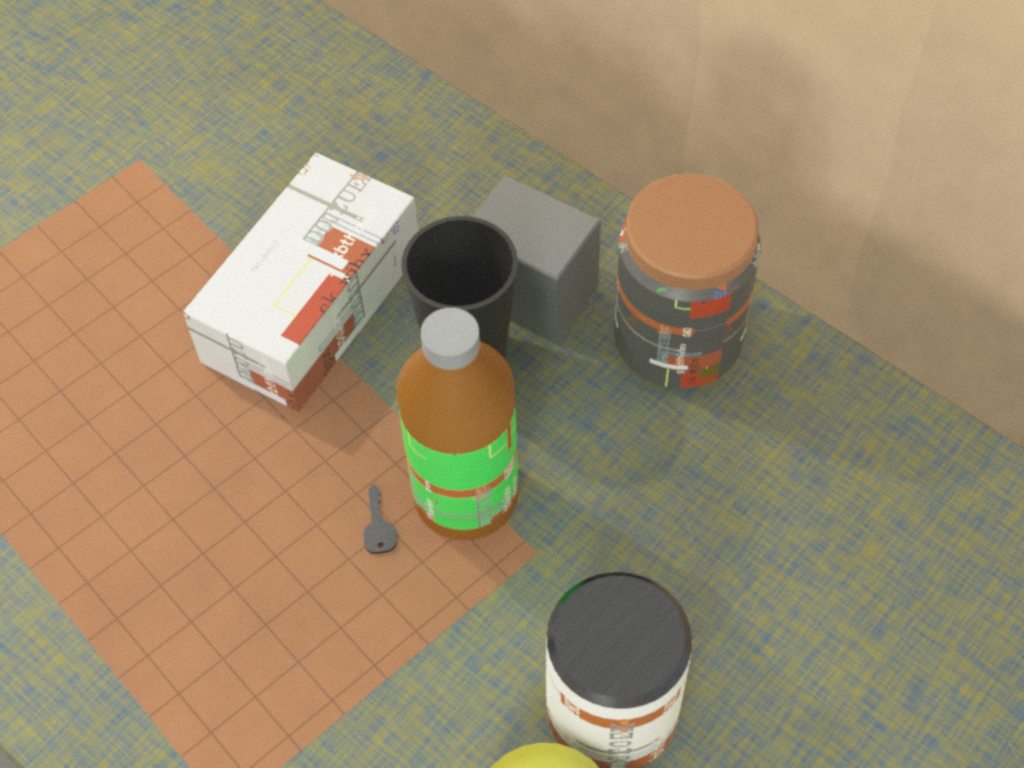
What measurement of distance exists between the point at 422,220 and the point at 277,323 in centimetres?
16.0

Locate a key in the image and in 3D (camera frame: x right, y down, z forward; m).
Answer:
[378, 527], at (-0.081, 0.087, 0.937)

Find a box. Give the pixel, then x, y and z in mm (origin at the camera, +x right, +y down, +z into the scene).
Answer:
(303, 281), at (-130, -64, 965)

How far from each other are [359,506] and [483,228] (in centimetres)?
18.6

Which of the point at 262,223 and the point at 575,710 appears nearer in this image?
the point at 575,710

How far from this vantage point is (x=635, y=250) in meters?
0.897

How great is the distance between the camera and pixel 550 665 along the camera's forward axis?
0.786 m

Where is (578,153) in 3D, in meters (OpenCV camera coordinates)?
(0.061, -0.211, 1.416)

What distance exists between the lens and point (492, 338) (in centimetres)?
94.1

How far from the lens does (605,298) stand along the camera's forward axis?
1026mm

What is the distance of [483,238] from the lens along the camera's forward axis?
3.083ft

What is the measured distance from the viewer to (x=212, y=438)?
976 millimetres

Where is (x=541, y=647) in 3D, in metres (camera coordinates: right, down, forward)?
(0.017, 0.153, 0.898)

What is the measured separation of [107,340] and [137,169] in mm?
144

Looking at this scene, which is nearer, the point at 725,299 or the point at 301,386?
the point at 725,299

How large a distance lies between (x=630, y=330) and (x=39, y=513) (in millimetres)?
380

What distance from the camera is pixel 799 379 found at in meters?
0.990

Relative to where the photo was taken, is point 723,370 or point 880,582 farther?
point 723,370

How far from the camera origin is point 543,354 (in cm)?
100.4
